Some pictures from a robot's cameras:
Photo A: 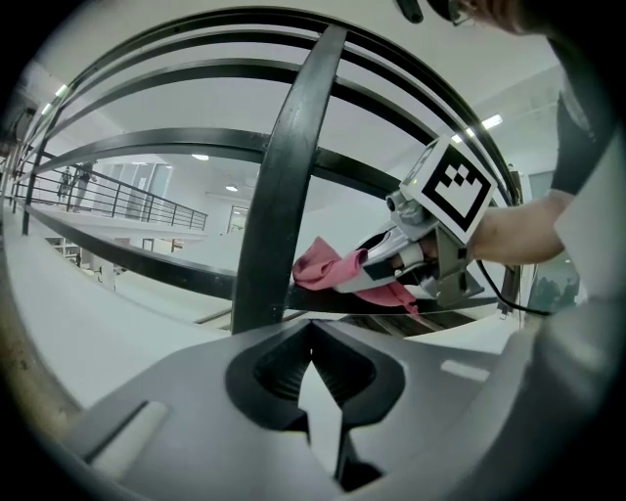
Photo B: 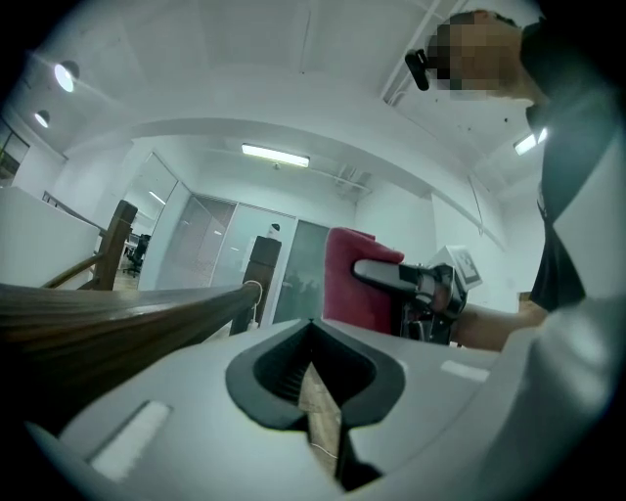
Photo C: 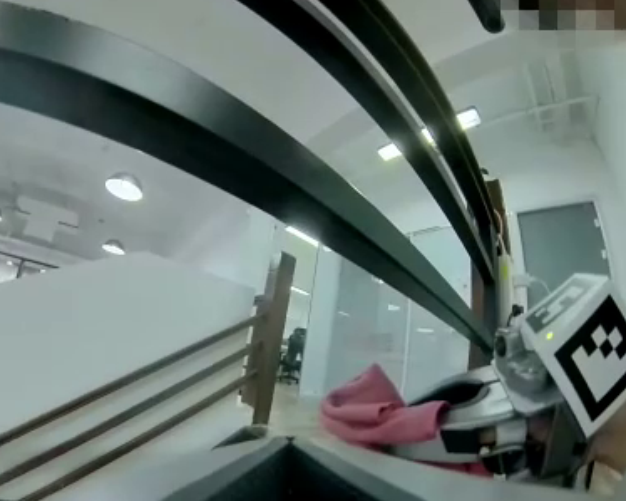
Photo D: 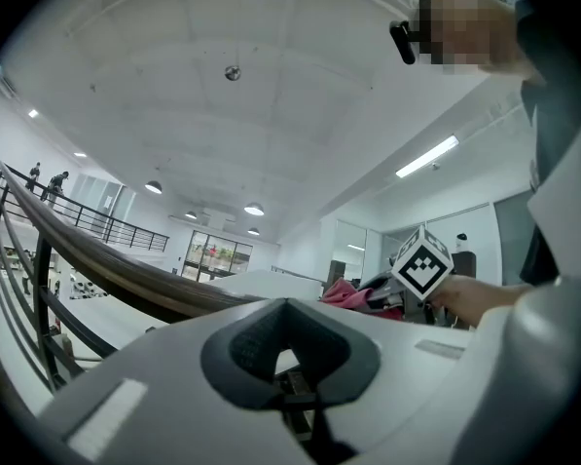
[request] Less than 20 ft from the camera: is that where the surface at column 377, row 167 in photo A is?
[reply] yep
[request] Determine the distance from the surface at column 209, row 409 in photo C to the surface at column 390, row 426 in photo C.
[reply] 4.4 ft
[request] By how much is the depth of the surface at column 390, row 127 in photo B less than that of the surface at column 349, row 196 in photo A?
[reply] 9.0 ft
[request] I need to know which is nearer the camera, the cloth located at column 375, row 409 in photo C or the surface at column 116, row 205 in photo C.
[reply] the cloth located at column 375, row 409 in photo C
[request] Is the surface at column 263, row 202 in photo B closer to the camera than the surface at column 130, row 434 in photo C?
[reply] nope
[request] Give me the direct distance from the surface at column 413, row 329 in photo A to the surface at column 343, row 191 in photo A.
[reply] 12.3 ft
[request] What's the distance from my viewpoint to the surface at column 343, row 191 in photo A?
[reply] 13.0 ft
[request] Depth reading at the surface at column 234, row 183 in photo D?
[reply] 13.2 ft
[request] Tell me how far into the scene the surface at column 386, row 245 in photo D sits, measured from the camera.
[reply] 9.1 ft
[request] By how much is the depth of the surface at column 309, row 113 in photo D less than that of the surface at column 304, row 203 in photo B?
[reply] 2.2 ft
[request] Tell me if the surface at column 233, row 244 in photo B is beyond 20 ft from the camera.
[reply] nope
